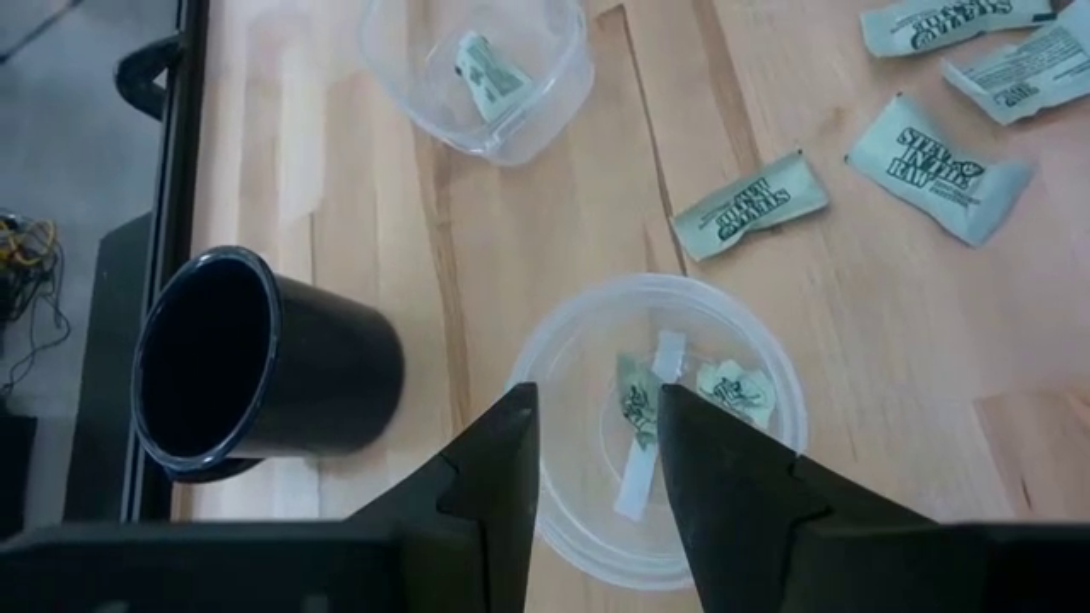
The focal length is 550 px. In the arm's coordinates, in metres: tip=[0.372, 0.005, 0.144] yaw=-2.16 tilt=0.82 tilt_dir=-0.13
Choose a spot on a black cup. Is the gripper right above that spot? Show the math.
Black cup: at (269, 363)
Going straight down, the gripper lands at: (717, 464)
Error right in the image: about -0.157 m
Error up in the image: about 0.039 m
Image right, in the arm's axes = (cos(yaw), sin(yaw)) = (cos(-2.16), sin(-2.16)) = (-0.556, -0.831)
Image up, in the arm's axes = (-sin(yaw), cos(yaw)) = (0.831, -0.556)
Move = error right * image right + error up * image up = -0.157 * (-0.556, -0.831) + 0.039 * (0.831, -0.556) = (0.120, 0.109) m
Target = tip + move = (0.372, 0.005) + (0.120, 0.109) = (0.492, 0.114) m
Distance to move = sqrt(0.120^2 + 0.109^2) = 0.162 m
Lined up (within 0.02 m)? 0.162 >= 0.02, so no
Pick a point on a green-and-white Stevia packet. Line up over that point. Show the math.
Green-and-white Stevia packet: at (774, 196)
Going straight down, the gripper lands at: (717, 464)
Error right in the image: about 0.038 m
Error up in the image: about 0.108 m
Image right, in the arm's axes = (cos(yaw), sin(yaw)) = (cos(-2.16), sin(-2.16)) = (-0.556, -0.831)
Image up, in the arm's axes = (-sin(yaw), cos(yaw)) = (0.831, -0.556)
Move = error right * image right + error up * image up = 0.038 * (-0.556, -0.831) + 0.108 * (0.831, -0.556) = (0.069, -0.092) m
Target = tip + move = (0.372, 0.005) + (0.069, -0.092) = (0.441, -0.087) m
Distance to move = sqrt(0.069^2 + (-0.092)^2) = 0.115 m
Lined up already (within 0.02 m)? 0.115 >= 0.02, so no
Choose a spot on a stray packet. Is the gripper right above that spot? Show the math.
Stray packet: at (959, 188)
Going straight down, the gripper lands at: (717, 464)
Error right in the image: about 0.102 m
Error up in the image: about 0.094 m
Image right, in the arm's axes = (cos(yaw), sin(yaw)) = (cos(-2.16), sin(-2.16)) = (-0.556, -0.831)
Image up, in the arm's axes = (-sin(yaw), cos(yaw)) = (0.831, -0.556)
Move = error right * image right + error up * image up = 0.102 * (-0.556, -0.831) + 0.094 * (0.831, -0.556) = (0.021, -0.137) m
Target = tip + move = (0.372, 0.005) + (0.021, -0.137) = (0.393, -0.132) m
Distance to move = sqrt(0.021^2 + (-0.137)^2) = 0.139 m
Lined up (within 0.02 m)? 0.139 >= 0.02, so no
